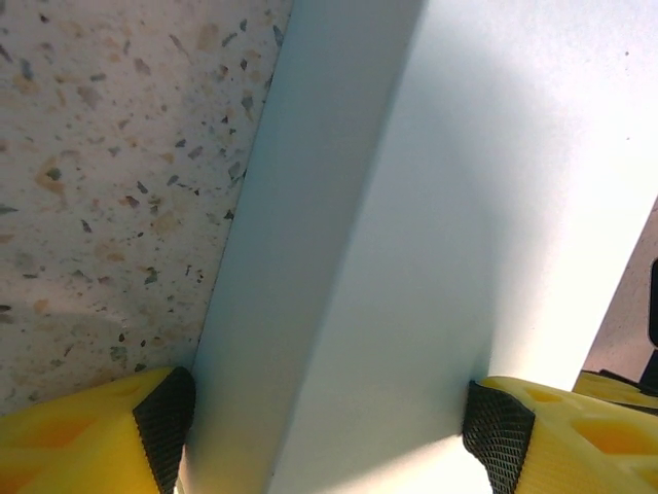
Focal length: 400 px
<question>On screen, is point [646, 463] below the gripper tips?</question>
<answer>Yep.</answer>
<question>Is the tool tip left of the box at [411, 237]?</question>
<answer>Yep.</answer>
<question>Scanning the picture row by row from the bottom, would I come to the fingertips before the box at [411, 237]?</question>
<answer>Yep.</answer>
